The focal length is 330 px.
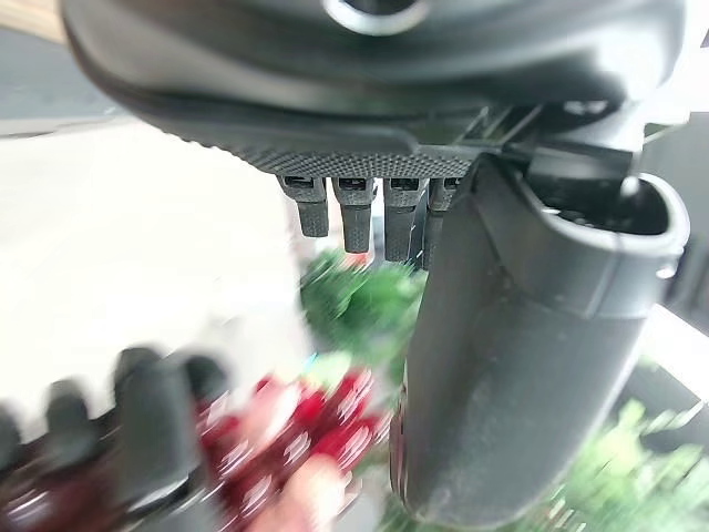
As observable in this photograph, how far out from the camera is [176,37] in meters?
0.04

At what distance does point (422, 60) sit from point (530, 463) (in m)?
0.07

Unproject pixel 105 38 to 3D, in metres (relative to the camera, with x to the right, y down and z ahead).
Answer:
(-0.033, -0.030, 0.042)

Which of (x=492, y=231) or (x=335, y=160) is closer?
(x=492, y=231)

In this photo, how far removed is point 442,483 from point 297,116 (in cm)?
7.7

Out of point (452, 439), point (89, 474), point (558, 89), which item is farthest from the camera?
point (89, 474)

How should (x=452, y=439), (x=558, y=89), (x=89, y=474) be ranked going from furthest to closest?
(x=89, y=474) → (x=452, y=439) → (x=558, y=89)

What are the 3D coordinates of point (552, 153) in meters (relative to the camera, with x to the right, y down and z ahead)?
(0.026, -0.018, 0.049)

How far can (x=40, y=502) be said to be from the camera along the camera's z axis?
11.4 centimetres

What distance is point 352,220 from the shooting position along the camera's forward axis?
160mm

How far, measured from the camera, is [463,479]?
0.07 meters

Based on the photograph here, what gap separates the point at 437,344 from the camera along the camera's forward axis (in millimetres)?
66

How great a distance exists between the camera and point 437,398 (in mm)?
67

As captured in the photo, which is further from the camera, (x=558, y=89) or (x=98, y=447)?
(x=98, y=447)

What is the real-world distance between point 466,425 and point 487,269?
31 millimetres

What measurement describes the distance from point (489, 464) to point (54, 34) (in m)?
0.67

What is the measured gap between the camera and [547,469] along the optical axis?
0.07 m

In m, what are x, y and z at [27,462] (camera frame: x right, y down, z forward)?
(-0.125, 0.067, 0.119)

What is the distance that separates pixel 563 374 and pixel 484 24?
0.164 feet

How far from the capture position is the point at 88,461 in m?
0.12

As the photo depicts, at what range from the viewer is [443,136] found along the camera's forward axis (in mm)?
55

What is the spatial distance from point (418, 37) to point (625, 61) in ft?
0.08

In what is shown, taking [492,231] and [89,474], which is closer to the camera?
[492,231]
